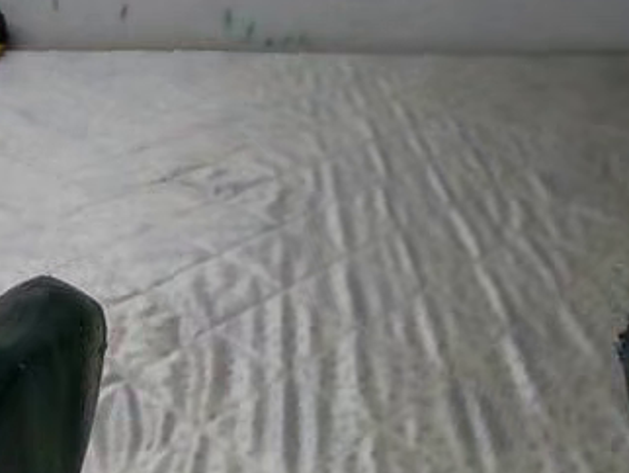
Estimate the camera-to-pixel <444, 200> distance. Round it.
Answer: 99 centimeters
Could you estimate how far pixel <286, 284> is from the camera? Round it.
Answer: 81 centimeters
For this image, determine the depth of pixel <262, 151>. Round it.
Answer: 110 centimeters
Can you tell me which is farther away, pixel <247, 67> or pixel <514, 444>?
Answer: Pixel <247, 67>
